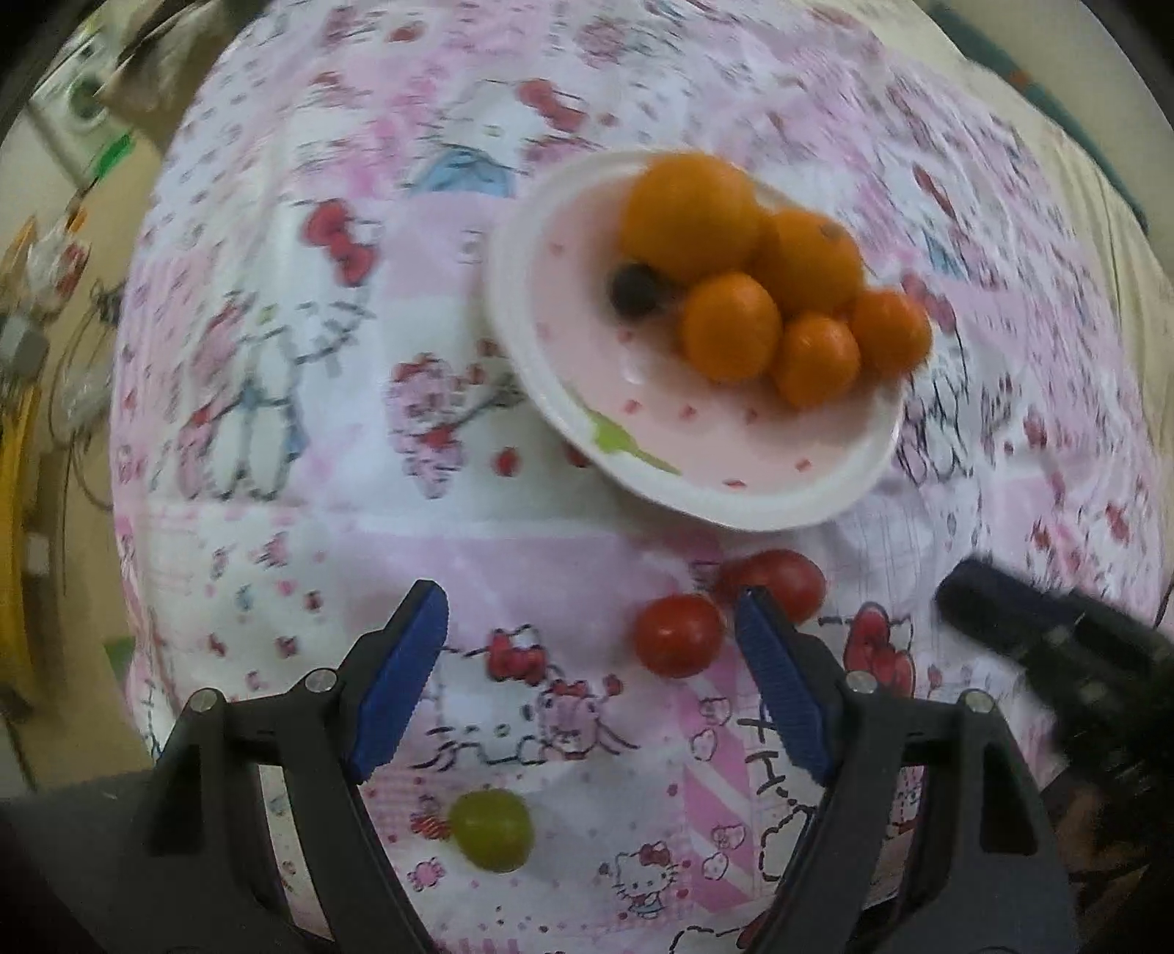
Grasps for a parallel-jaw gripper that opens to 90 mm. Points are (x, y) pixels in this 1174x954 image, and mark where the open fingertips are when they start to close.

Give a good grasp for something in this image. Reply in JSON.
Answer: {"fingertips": [[641, 697], [699, 564]]}

